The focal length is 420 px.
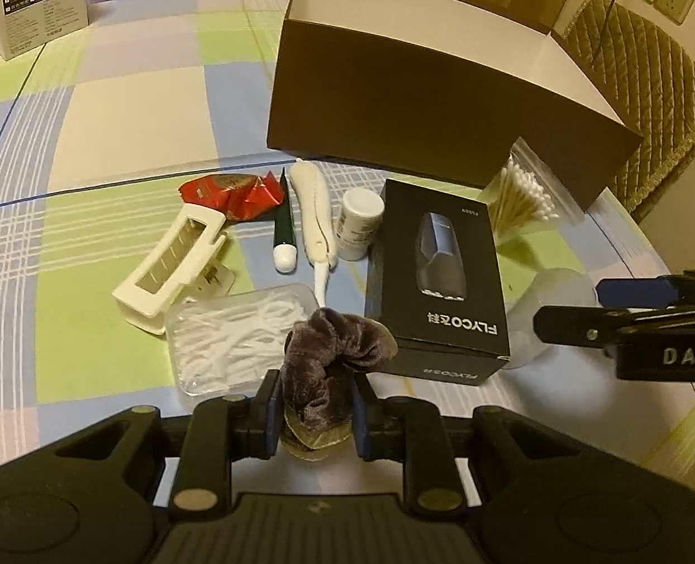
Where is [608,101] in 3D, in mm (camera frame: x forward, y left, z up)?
(357, -287, 195)

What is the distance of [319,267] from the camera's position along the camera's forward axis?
0.887ft

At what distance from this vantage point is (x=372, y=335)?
0.14 m

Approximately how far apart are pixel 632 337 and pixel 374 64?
240 millimetres

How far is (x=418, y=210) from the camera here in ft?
0.89

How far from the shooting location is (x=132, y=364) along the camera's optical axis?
0.694ft

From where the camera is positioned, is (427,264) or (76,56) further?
(76,56)

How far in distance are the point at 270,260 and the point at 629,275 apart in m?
0.36

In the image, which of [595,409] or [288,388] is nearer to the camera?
[288,388]

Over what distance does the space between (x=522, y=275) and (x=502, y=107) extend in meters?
0.14

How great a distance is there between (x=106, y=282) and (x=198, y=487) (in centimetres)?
21.8

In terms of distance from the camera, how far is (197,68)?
1.268 ft

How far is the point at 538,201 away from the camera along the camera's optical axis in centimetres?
27.4

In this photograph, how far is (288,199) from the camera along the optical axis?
291 millimetres

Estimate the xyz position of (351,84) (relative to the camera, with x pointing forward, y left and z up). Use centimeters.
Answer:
(28.3, -0.4, 14.6)

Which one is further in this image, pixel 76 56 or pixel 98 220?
pixel 76 56

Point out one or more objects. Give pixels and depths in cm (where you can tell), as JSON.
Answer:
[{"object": "clear floss-pick case", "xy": [238, 342]}, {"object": "tablecloth", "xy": [14, 270], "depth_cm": 21.8}, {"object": "velvet scrunchie", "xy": [322, 364], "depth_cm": 13.7}]

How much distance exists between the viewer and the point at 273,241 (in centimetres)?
27.4
